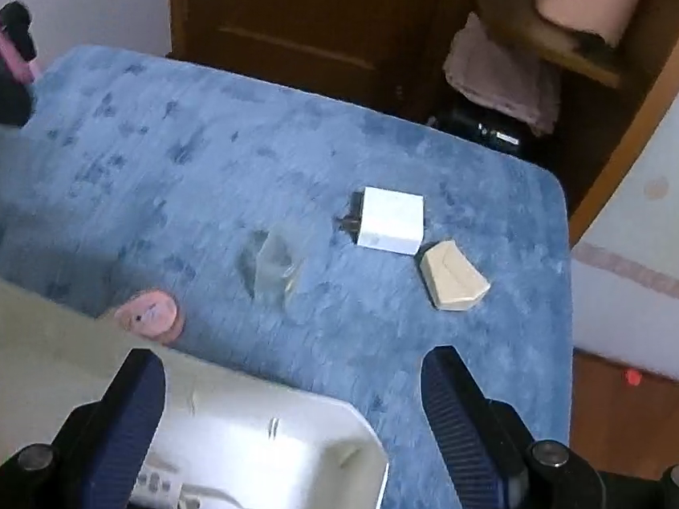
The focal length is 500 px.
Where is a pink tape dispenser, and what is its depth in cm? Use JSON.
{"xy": [152, 314], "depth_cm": 36.1}
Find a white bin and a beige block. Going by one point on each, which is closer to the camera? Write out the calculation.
White bin: pixel (351, 472), depth ≈ 29.6 cm
Beige block: pixel (451, 278), depth ≈ 39.9 cm
Compare the depths: 29.6 < 39.9
Answer: white bin
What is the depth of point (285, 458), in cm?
31.5
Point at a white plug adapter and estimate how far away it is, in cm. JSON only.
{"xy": [388, 218], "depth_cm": 42.3}
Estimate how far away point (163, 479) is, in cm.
28.1
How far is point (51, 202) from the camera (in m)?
0.438
